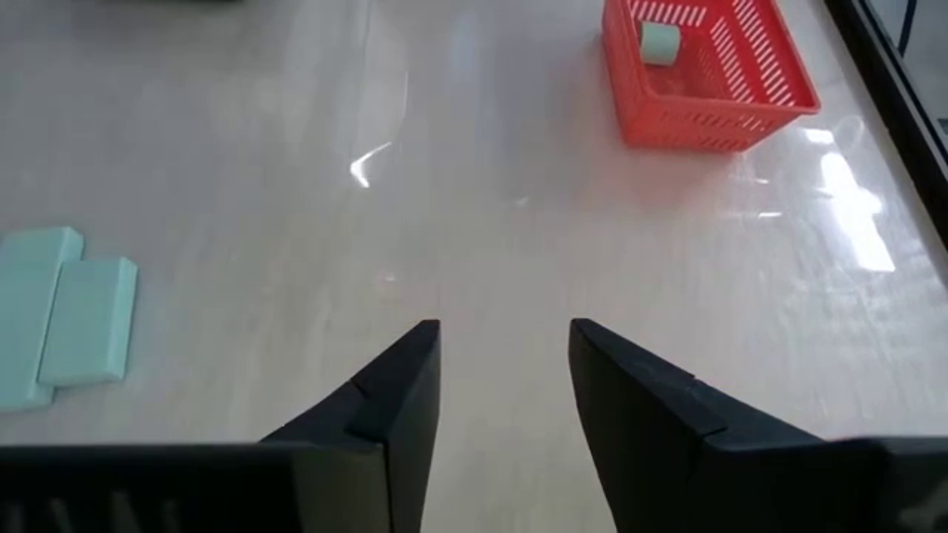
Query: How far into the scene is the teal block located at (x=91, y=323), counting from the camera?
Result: 22.6 cm.
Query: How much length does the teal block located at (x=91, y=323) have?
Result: 6.0 cm.
